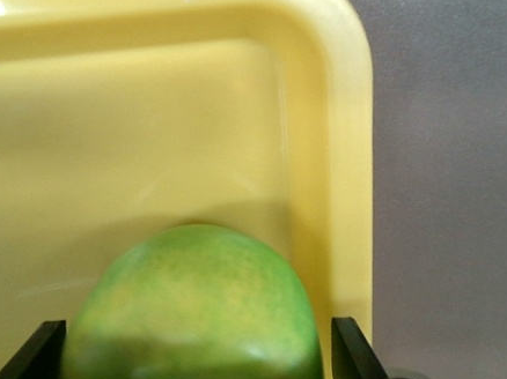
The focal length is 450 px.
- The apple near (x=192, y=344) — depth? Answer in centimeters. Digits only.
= 11.0
